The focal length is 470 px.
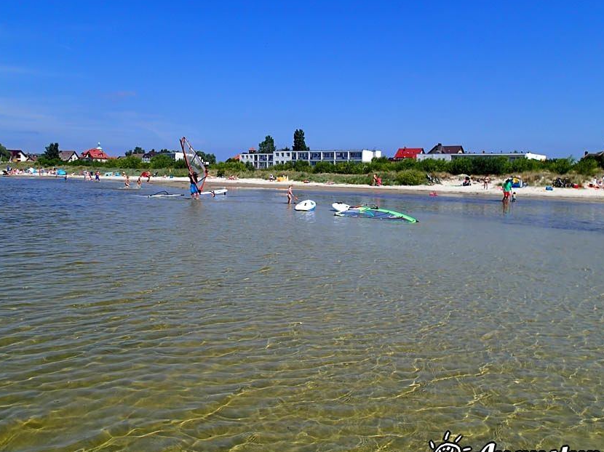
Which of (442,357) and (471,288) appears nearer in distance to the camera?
(442,357)

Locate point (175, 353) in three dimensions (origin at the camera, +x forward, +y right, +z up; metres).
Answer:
(5.89, -1.57, -1.58)

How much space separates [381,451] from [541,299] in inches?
258

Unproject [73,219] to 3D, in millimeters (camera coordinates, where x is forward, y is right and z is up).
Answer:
(20467, -9880, 270)

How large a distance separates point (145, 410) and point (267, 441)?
4.16ft

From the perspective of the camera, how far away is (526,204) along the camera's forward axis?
130 ft

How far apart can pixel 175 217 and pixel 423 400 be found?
63.2 feet

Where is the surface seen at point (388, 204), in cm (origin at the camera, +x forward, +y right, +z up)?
(3619, 657, 164)

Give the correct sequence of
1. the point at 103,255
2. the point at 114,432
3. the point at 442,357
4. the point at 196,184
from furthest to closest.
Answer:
the point at 196,184
the point at 103,255
the point at 442,357
the point at 114,432

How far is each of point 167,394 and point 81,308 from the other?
3392mm

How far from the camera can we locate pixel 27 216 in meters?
21.5

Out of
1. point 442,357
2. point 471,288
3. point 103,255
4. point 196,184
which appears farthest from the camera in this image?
point 196,184

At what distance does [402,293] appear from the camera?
928 centimetres

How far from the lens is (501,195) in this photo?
5007 cm

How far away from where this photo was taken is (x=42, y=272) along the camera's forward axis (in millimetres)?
9796

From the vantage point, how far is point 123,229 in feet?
56.9

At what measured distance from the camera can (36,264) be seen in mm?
10631

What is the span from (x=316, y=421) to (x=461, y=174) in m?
68.9

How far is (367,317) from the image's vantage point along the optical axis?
7.66m

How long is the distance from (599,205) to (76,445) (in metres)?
45.9

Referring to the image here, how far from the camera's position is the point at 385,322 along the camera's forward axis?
7.44 m

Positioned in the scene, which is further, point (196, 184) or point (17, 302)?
point (196, 184)

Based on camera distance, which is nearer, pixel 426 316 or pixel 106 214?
pixel 426 316
